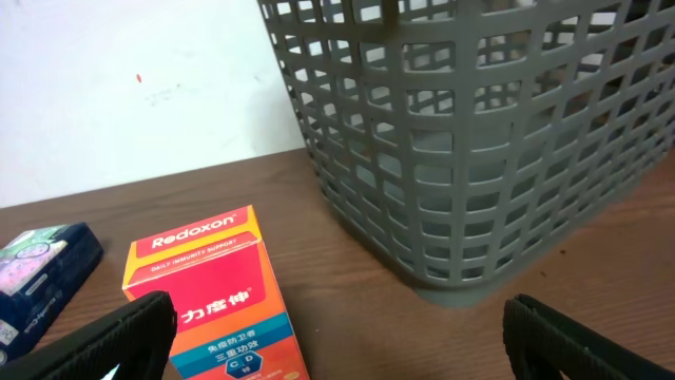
Can you tell me whether point column 95, row 360 or point column 258, row 183 is closer to the camera?
a) point column 95, row 360
b) point column 258, row 183
-> a) point column 95, row 360
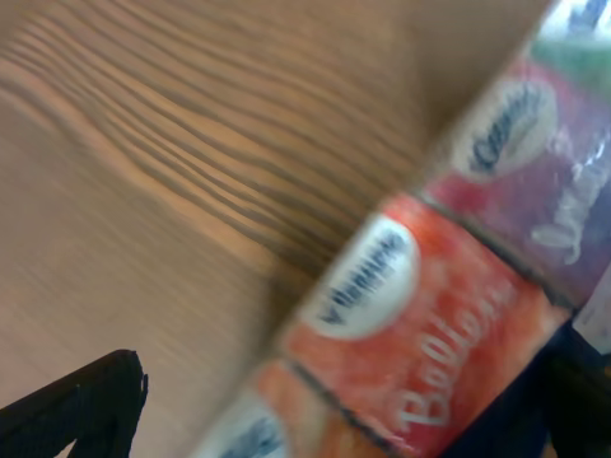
Can you tell me whether point column 470, row 98 or point column 275, row 34 is closer to the camera?
a) point column 470, row 98
b) point column 275, row 34
-> a) point column 470, row 98
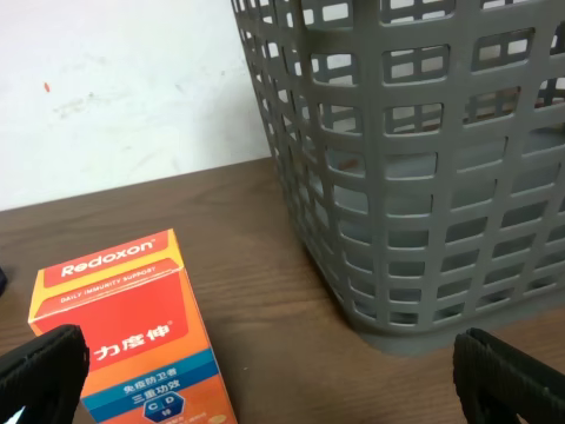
Can you tell me whether point column 343, row 336 or point column 21, row 385 is closer to the camera?
a) point column 21, row 385
b) point column 343, row 336
-> a) point column 21, row 385
